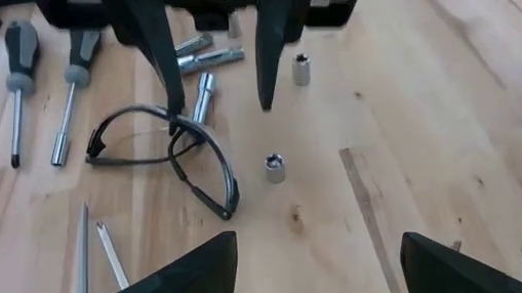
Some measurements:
Q: What horizontal-and-vertical displacement aligns the gripper with the ribbed black-handled screwdriver located at 86,39?
A: Jog 230 mm left and 80 mm up.
Q: how far do I still have to push forward to be even with the ribbed black-handled screwdriver located at 86,39
A: About 290 mm.
